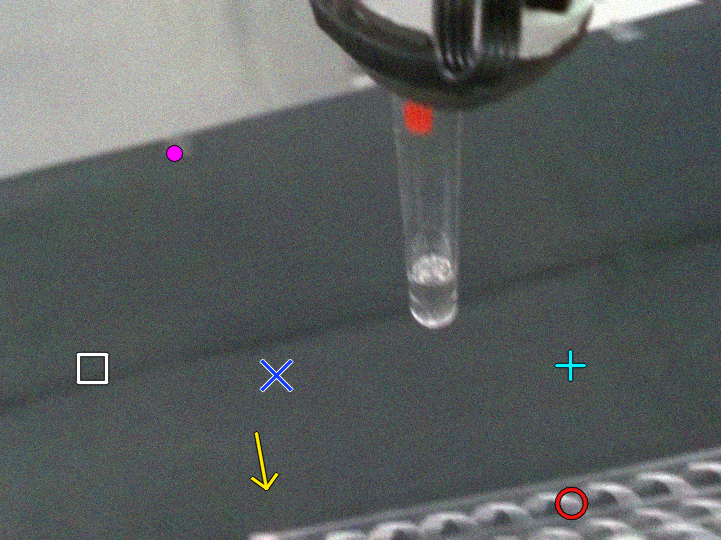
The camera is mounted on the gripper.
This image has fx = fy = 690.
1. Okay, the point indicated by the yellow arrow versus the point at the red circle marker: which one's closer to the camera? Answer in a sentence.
Of the point at the red circle marker and the point indicated by the yellow arrow, the one nearer the lens is the point at the red circle marker.
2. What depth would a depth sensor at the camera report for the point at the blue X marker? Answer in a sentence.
The point at the blue X marker appears at a camera distance of 489 mm.
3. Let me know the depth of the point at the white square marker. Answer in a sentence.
Measured from the camera, the point at the white square marker is 530 mm away.
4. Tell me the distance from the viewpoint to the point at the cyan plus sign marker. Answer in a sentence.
The distance from the camera to the point at the cyan plus sign marker is 448 mm.
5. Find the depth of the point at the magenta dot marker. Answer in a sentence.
In camera coordinates, the point at the magenta dot marker has a depth of 737 mm.
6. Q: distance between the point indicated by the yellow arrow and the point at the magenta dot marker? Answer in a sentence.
As the crow flies, the point indicated by the yellow arrow to the point at the magenta dot marker is 430 mm.
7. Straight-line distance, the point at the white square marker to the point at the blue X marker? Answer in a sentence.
The straight-line distance between the point at the white square marker and the point at the blue X marker is 150 mm.
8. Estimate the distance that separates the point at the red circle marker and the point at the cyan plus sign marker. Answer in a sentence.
The point at the cyan plus sign marker lies at a distance from the point at the red circle marker of about 143 mm.
